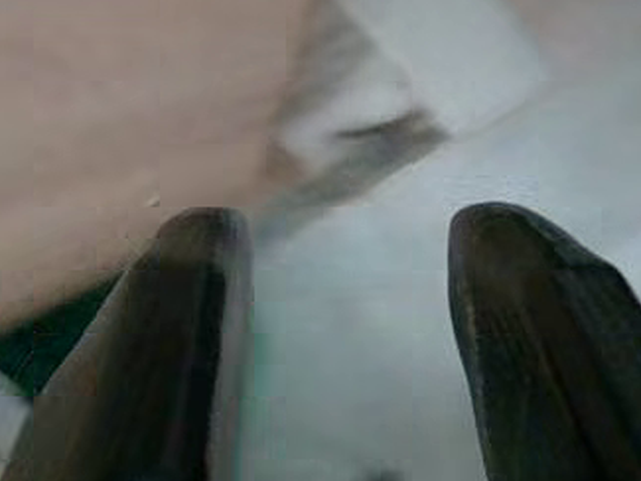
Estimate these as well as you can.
Determine whether the point at x=34, y=276 is positioned farther from the camera than the point at x=4, y=105.
1) No 2) Yes
Answer: 2
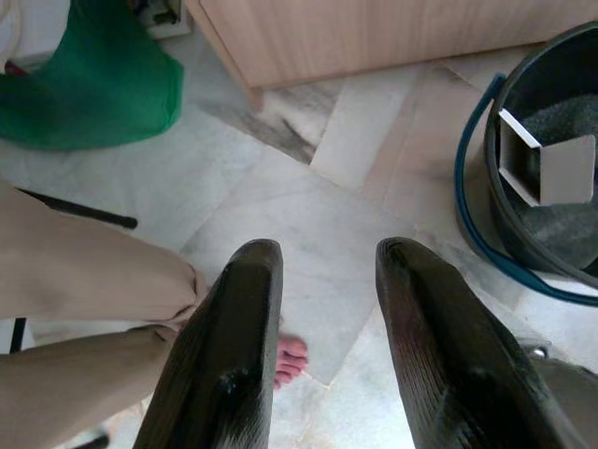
Determine whether the point at x=324, y=363 is positioned farther from the camera than the point at x=107, y=277.
1) No 2) Yes
Answer: 2
